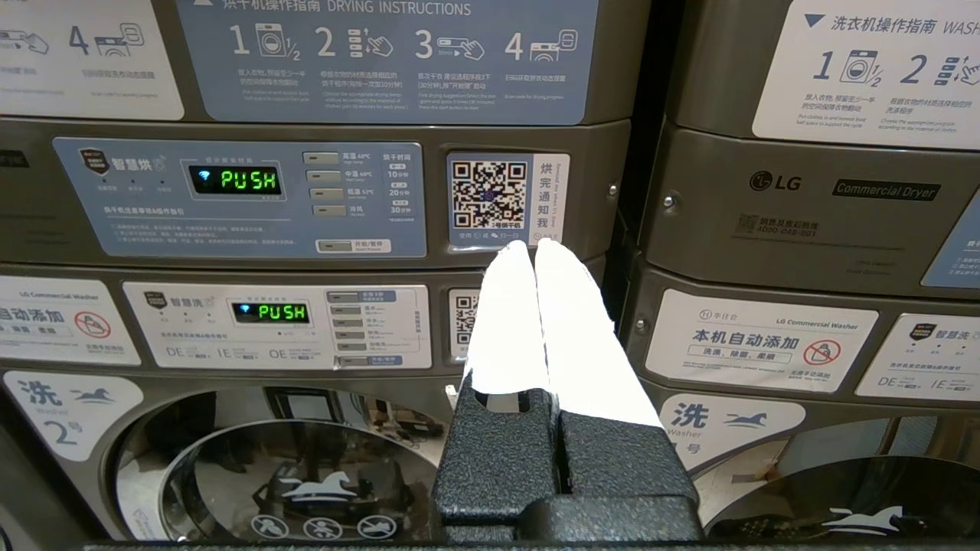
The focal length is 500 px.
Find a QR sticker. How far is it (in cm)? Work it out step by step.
Location: (488, 180)
Opposite edges: (452, 194), (526, 194)
Apparent size = 526 - 452 = 74 px
Real size ≈ 6.2 cm
Distance from the camera = focal length × real size / apparent size = 500 × 6.2 / 74 = 41.9 cm
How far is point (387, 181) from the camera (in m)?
0.40
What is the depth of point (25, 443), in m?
0.64
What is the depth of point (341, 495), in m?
0.65
